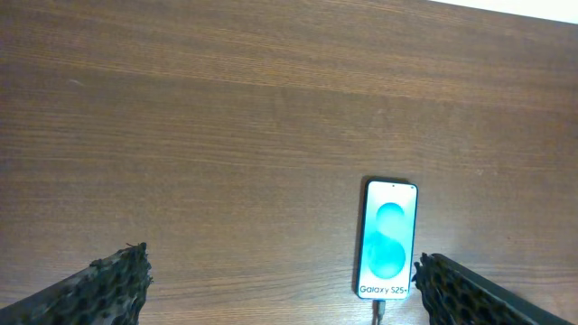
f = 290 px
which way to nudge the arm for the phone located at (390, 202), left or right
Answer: right
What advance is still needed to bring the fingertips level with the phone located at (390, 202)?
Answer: ~26.2 centimetres
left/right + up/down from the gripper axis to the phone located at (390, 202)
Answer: right: 13.7 centimetres, down: 15.0 centimetres
